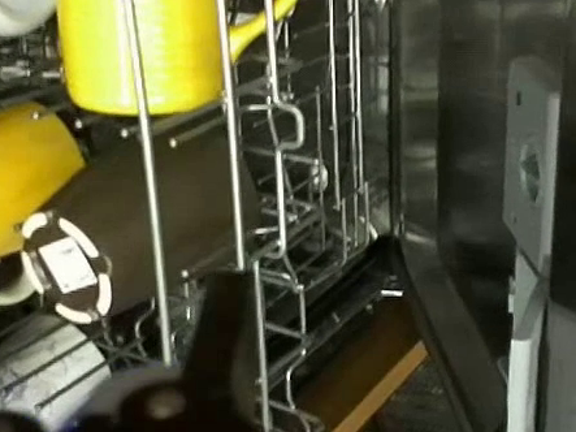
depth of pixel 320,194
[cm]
96.7 centimetres
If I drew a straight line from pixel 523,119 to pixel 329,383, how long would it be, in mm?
435 millimetres
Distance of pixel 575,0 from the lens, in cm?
39.7 centimetres
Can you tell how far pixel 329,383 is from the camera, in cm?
88.1 centimetres
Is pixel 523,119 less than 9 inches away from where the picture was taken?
No
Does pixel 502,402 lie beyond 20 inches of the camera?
Yes
